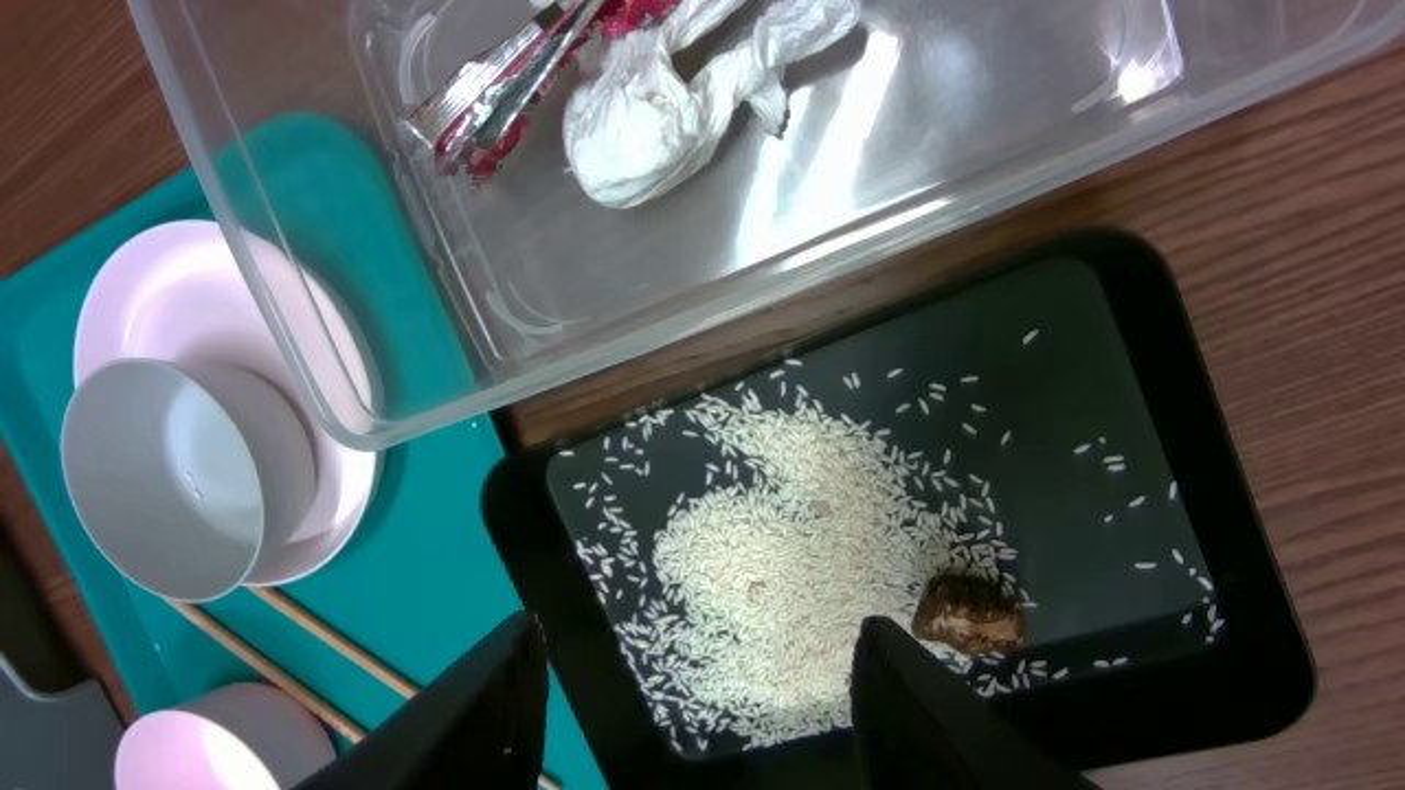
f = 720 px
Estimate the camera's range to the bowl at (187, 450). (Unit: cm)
Maybe 38.4 centimeters.
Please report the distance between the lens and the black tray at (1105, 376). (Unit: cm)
Approximately 26.6 centimeters.
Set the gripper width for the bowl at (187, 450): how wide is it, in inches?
4.8 inches
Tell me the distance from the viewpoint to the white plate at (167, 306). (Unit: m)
Roughly 0.369 meters from the viewpoint.
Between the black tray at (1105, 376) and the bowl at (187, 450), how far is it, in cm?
I'd say 44.8 centimeters.
